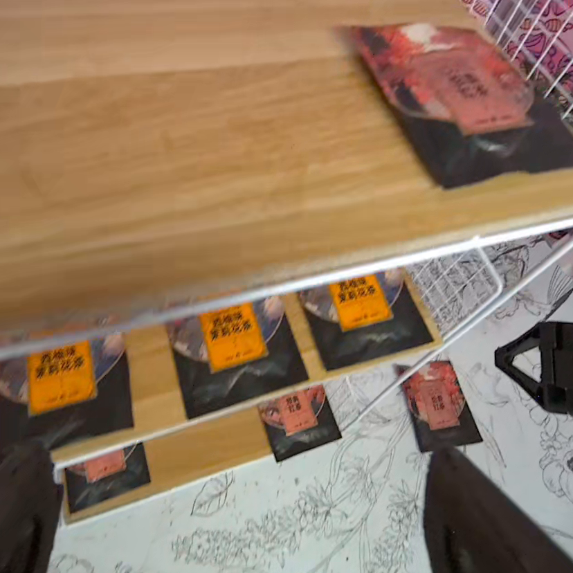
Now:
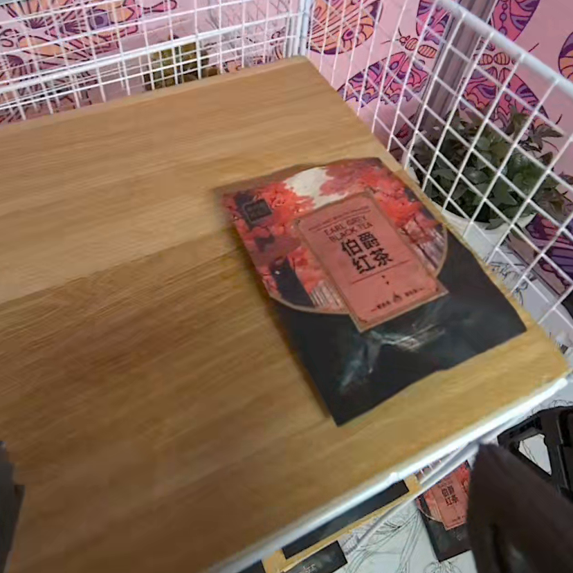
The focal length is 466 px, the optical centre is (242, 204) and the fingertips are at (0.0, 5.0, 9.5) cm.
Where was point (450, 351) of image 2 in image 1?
[532, 163]
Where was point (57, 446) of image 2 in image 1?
[226, 166]
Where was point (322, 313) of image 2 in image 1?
[433, 119]
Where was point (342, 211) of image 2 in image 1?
[448, 56]
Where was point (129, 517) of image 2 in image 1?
[286, 216]
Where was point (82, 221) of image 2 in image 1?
[228, 29]
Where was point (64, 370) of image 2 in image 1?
[225, 122]
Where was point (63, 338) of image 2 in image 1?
[222, 103]
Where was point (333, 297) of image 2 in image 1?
[443, 109]
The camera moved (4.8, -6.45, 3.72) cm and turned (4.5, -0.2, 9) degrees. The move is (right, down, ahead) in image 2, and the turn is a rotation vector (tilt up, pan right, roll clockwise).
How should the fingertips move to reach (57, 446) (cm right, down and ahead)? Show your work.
In image 1: (226, 166)
Lens distortion: small
Corrected for the turn = (226, 166) rotated by (-4.5, 0.2, -9) degrees = (225, 205)
Shift in y = 205 - 446 = -241 px
Pixels from centre = 205 - 204 = 1 px
Depth = (focal length × move down - pixels from centre × move ahead) / shift = (466 × (-6.45) - 1 × 3.72) / (-241) = (-3005.7 - 3.72) / (-241) = -3009.42 / (-241) = 12.5 cm
Right of the camera ≈ -5.0 cm
Down from the camera ≈ 6.1 cm
Offset = (right, down, depth) - fingertips = (-5.0, 6.1, 12.5) - (0.0, 5.0, 9.5) = (-5.0, 1.1, 3.0) cm
Between the fingers? no
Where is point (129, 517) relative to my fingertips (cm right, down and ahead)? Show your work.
In image 1: (286, 216)
Lens distortion: small
Corrected for the turn = (286, 216) rotated by (-4.5, 0.2, -9) degrees = (292, 245)
Shift in y = 245 - 517 = -272 px
Pixels from centre = 245 - 204 = 41 px
Depth = (focal length × move down - pixels from centre × move ahead) / shift = (466 × (-6.45) - 41 × 3.72) / (-272) = (-3005.7 - 152.52) / (-272) = -3158.22 / (-272) = 11.6 cm
Right of the camera ≈ -2.8 cm
Down from the camera ≈ 7.3 cm
Offset = (right, down, depth) - fingertips = (-2.8, 7.3, 11.6) - (0.0, 5.0, 9.5) = (-2.8, 2.3, 2.1) cm
Between the fingers? no
